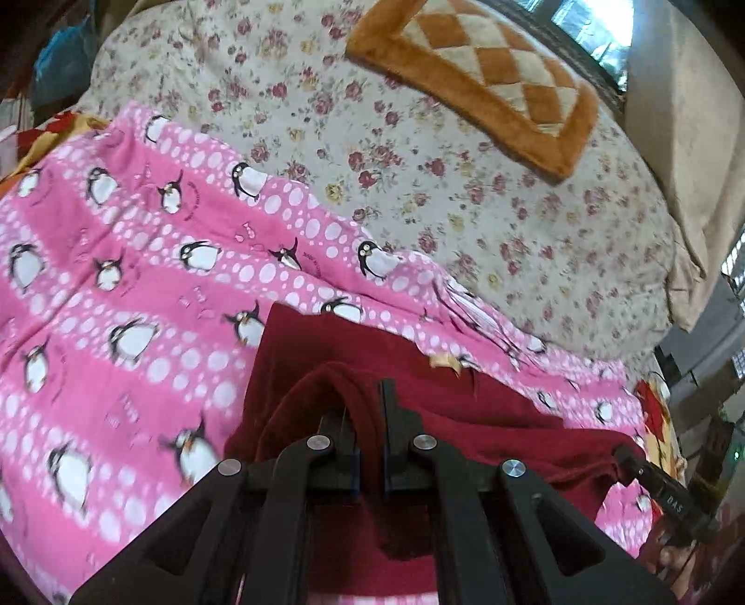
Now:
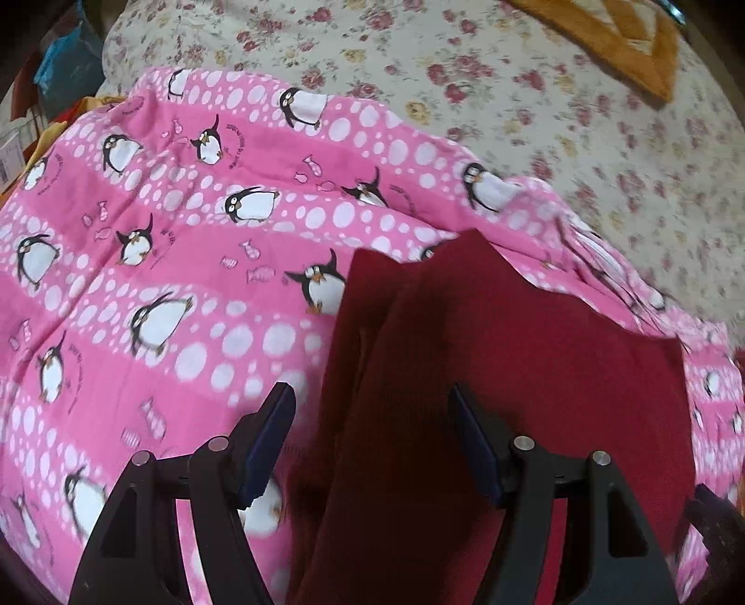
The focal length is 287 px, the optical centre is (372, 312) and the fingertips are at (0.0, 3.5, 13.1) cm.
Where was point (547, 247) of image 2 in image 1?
[425, 304]
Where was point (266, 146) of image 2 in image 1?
[216, 207]
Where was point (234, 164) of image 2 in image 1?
[189, 218]
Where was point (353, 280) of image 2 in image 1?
[269, 325]
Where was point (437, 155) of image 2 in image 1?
[342, 233]
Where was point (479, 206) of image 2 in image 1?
[369, 273]
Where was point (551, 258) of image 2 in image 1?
[427, 313]
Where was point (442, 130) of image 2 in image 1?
[350, 210]
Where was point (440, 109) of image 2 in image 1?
[351, 192]
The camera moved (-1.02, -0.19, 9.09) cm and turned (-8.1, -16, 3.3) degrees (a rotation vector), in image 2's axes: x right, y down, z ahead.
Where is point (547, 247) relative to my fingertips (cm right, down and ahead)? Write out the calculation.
In image 1: (425, 304)
Lens distortion: too large to triangulate
Estimated depth ≈ 25.3 cm
Right of the camera ≈ 18.2 cm
Down from the camera ≈ -6.7 cm
Offset = (right, down, depth) − fingertips = (18.2, -6.7, 25.3) − (0.0, 3.5, 13.1) = (18.2, -10.2, 12.2) cm
Would the fingertips close on that exact spot? no
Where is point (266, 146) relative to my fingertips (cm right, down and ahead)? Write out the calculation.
In image 1: (216, 207)
Lens distortion: too large to triangulate
Estimated depth ≈ 24.0 cm
Right of the camera ≈ -10.7 cm
Down from the camera ≈ -16.7 cm
Offset = (right, down, depth) − fingertips = (-10.7, -16.7, 24.0) − (0.0, 3.5, 13.1) = (-10.7, -20.2, 10.9) cm
Would the fingertips close on that exact spot? no
